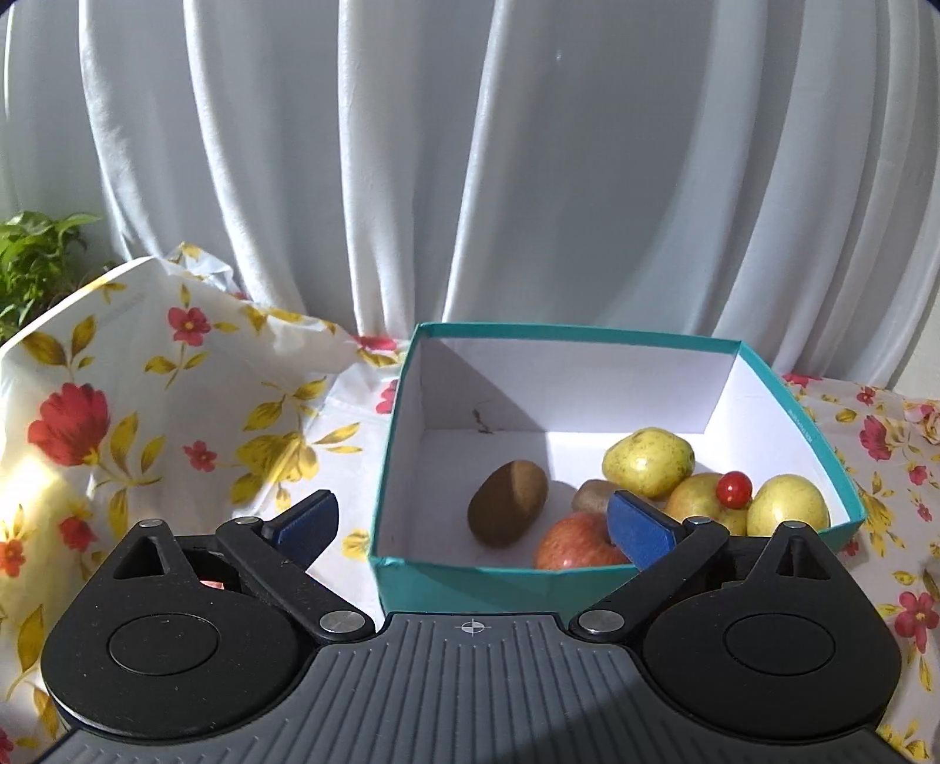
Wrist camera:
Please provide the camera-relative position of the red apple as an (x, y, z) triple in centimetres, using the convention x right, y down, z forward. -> (5.9, 8.9, 23.4)
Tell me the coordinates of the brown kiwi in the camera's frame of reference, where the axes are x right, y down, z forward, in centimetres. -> (2.6, 7.7, 28.5)
